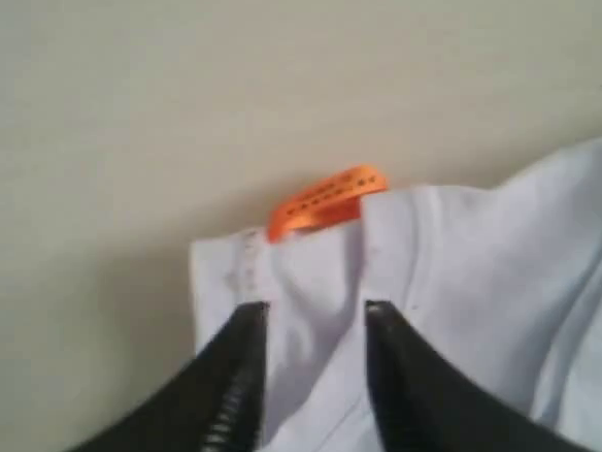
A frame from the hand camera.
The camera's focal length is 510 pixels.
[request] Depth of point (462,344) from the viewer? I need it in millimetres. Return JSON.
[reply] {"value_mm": 197}
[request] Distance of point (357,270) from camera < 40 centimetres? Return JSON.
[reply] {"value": true}
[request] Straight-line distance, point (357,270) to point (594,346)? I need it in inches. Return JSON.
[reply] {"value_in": 4}
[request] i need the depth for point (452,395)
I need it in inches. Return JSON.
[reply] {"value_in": 3}
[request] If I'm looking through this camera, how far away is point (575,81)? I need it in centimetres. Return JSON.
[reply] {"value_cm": 20}
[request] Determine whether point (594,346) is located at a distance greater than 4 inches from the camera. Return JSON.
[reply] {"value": true}
